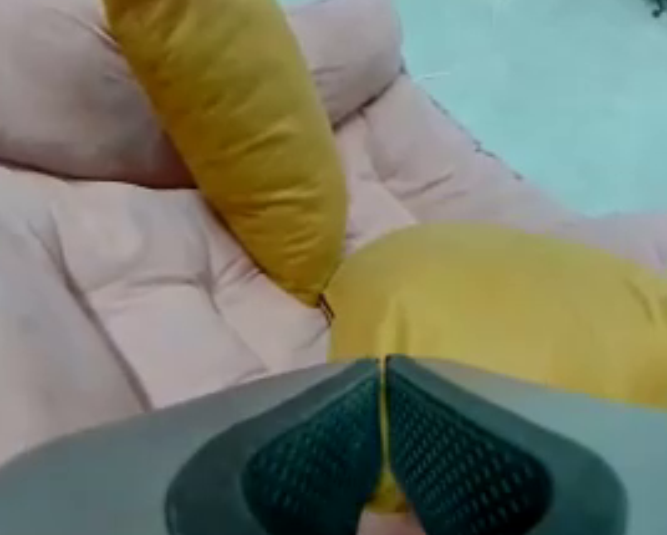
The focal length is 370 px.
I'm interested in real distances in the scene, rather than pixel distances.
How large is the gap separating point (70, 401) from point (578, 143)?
1.631 m

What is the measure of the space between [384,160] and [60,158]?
434 mm

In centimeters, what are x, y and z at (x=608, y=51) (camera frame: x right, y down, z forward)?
(153.4, -114.6, 151.5)

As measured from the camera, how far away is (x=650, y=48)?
1.599 metres

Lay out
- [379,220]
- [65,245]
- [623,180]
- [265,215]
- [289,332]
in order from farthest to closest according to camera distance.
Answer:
[623,180] → [379,220] → [289,332] → [265,215] → [65,245]

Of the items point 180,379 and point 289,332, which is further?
point 289,332

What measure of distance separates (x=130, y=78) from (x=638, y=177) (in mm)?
1711

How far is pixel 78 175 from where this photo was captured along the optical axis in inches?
11.29

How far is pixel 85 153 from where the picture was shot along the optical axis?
0.916ft

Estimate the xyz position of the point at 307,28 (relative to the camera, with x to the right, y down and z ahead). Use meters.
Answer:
(-0.039, -0.295, 0.406)

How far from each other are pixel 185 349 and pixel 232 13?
0.814 feet

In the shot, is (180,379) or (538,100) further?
(538,100)

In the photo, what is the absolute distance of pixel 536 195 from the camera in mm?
543

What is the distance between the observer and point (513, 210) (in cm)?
53.9

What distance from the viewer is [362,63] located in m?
0.463

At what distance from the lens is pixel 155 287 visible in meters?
0.296

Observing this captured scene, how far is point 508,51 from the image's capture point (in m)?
1.393

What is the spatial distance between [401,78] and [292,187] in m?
0.378

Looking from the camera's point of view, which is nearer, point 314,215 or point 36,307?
point 36,307

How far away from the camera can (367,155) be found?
1.829ft

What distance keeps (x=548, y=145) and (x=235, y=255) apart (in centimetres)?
130.4

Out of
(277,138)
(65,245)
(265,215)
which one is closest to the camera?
(65,245)

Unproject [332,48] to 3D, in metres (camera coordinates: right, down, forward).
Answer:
(-0.007, -0.279, 0.427)
